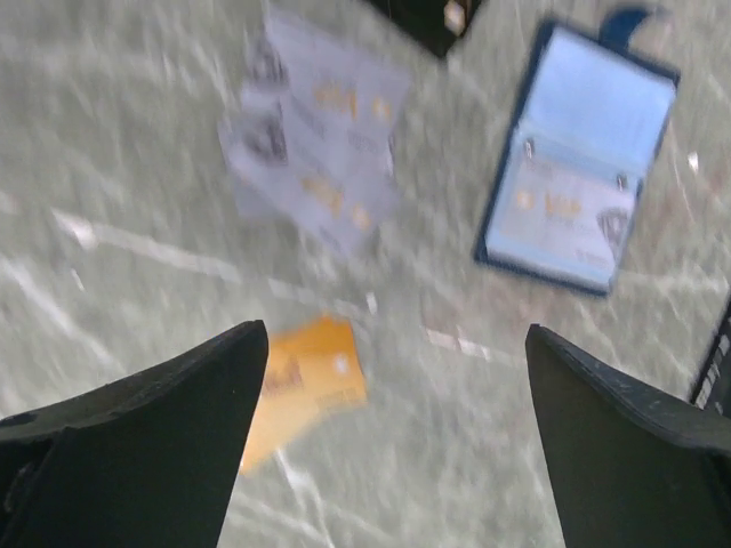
Should the operator aim the camera further right or left to push the card holder at (596, 96) out of the frame sooner? Left.
To push the silvery-white card at (563, 219) off the nearer of the photo's left and right edges, which side of it do I poke, left or right? Left.
If you ran np.fliplr on the photo, which side would the card holder at (596, 96) appear on, left or right? Left.
